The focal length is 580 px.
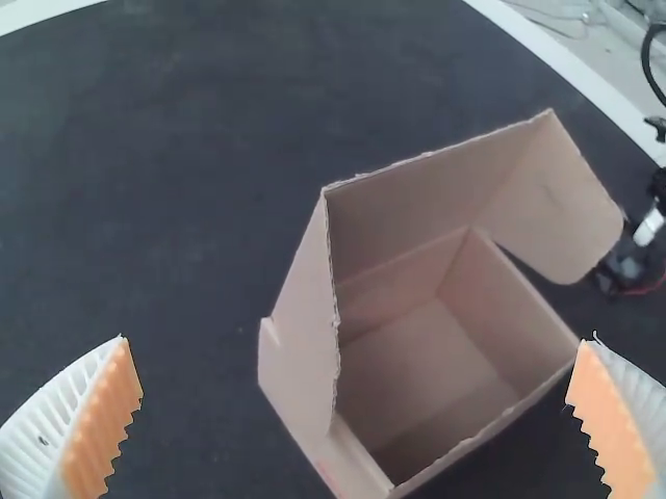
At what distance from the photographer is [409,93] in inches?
26.37

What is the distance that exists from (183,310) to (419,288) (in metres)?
0.18

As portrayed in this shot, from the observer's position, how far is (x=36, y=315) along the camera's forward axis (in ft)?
1.27

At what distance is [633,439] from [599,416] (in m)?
0.02

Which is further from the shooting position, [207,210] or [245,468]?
[207,210]

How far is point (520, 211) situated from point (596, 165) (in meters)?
0.36

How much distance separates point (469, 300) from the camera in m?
0.44

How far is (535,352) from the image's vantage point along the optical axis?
1.306 ft

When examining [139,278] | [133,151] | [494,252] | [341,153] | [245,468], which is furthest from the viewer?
[341,153]

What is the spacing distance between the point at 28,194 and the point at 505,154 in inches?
16.75

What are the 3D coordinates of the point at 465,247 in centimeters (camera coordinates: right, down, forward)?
(7.9, -0.9, 42.2)

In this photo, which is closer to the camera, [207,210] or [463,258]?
[463,258]

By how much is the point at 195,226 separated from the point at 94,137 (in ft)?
0.56

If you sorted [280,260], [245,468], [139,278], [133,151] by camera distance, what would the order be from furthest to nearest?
[133,151]
[280,260]
[139,278]
[245,468]

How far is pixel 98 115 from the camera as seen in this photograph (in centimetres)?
54.7

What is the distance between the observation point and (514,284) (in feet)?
1.29

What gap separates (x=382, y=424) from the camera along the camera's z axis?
0.40 m

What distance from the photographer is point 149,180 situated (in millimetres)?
500

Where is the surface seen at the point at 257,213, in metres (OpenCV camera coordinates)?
(-0.089, -0.041, 0.500)

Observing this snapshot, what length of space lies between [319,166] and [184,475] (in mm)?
326

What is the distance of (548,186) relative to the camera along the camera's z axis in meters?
0.35

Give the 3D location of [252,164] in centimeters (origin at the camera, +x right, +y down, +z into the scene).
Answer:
(-10.2, -9.1, 53.8)

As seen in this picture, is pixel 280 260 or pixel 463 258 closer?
pixel 463 258
